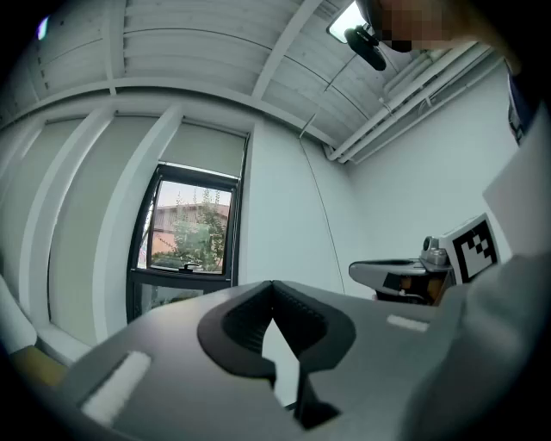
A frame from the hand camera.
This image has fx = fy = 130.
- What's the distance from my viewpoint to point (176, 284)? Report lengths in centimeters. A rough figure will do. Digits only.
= 69
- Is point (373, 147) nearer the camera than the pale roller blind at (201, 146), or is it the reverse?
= pale roller blind at (201, 146)
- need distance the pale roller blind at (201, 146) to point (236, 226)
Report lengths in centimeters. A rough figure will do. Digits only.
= 82
